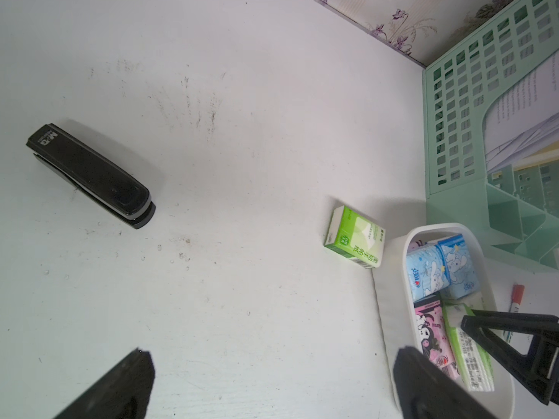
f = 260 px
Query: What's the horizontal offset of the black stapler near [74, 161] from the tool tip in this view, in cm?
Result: Just about 16.6 centimetres left.
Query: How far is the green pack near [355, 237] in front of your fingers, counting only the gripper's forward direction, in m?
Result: Roughly 0.216 metres ahead of the tips.
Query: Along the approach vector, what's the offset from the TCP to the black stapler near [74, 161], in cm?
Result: About 14.6 centimetres, forward only.
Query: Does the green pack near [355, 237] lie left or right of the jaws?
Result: right
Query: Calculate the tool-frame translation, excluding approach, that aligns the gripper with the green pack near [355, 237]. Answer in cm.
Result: Go 10.1 centimetres right and 8.4 centimetres down.
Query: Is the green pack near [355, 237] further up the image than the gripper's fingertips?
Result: Yes.
